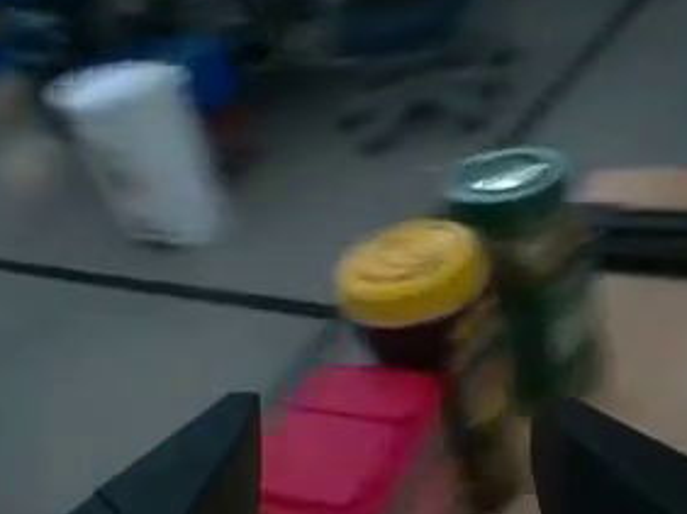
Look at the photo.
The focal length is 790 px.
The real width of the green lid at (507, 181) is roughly 0.042 m.
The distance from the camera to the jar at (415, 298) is 0.251 m.
